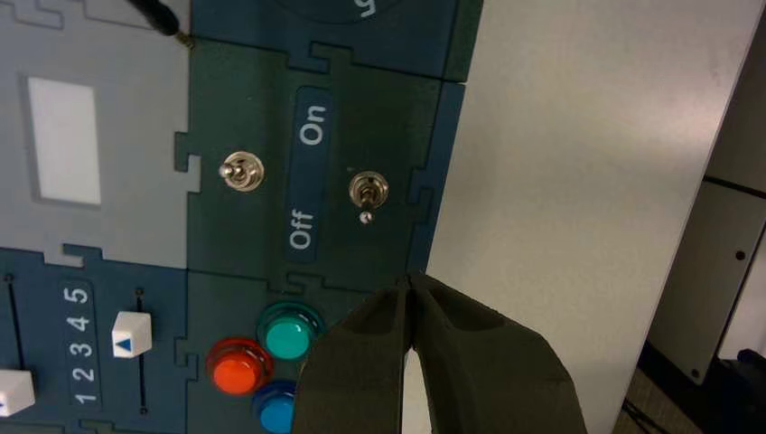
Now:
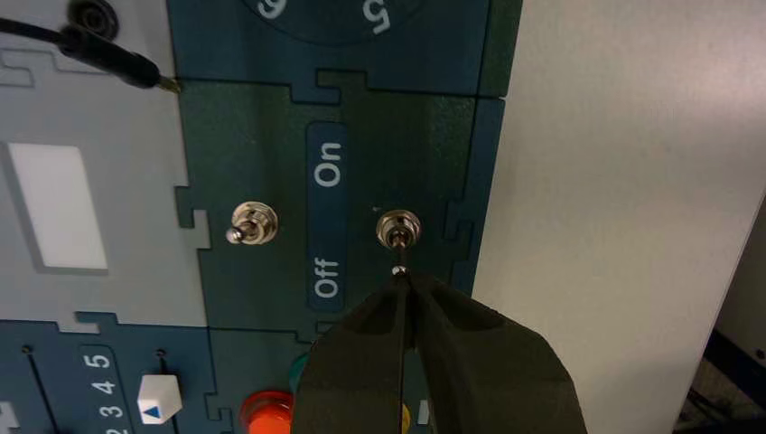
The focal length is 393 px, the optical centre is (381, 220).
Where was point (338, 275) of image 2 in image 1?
[312, 228]
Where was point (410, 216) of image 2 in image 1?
[380, 178]
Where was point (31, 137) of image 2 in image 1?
[51, 74]
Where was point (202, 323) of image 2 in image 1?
[182, 265]
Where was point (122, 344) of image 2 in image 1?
[103, 279]
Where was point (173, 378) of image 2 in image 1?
[148, 317]
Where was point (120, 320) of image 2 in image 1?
[105, 256]
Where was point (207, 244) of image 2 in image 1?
[197, 188]
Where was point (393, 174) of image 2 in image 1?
[367, 140]
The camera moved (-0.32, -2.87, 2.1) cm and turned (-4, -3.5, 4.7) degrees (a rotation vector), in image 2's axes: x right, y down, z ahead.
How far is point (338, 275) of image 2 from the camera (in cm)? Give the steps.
In image 1: (312, 228)
Lens distortion: small
Corrected for the turn = (312, 228) rotated by (4, 3.5, -4.7) degrees = (336, 205)
Parallax in y = 205 - 275 = -70 px
Pixels from centre = 205 - 220 = -15 px
Depth = (focal length * move down - pixels from centre * move ahead) / parallax = (393 * (-2.87) - (-15) * 2.1) / (-70) = (-1127.91 - (-31.5)) / (-70) = -1096.41 / (-70) = 15.7 cm
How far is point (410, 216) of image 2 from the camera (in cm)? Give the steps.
In image 1: (380, 178)
Lens distortion: small
Corrected for the turn = (380, 178) rotated by (4, 3.5, -4.7) degrees = (400, 149)
Parallax in y = 149 - 216 = -67 px
Pixels from centre = 149 - 220 = -71 px
Depth = (focal length * move down - pixels from centre * move ahead) / parallax = (393 * (-2.87) - (-71) * 2.1) / (-67) = (-1127.91 - (-149.1)) / (-67) = -978.81 / (-67) = 14.6 cm
